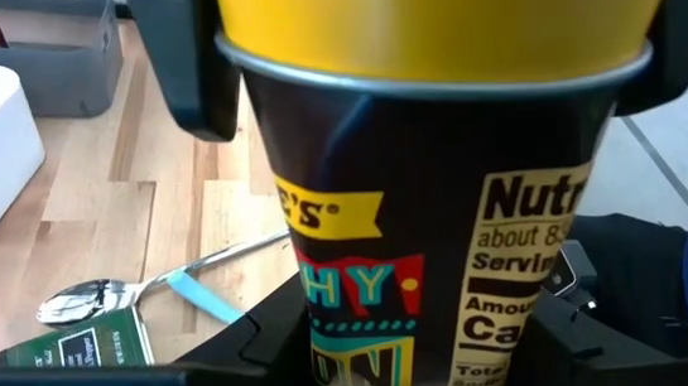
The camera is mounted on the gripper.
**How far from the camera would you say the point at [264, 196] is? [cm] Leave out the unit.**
41.0

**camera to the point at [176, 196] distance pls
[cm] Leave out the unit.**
39.3

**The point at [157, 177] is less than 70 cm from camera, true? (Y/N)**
Y

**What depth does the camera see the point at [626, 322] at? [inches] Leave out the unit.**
22.7

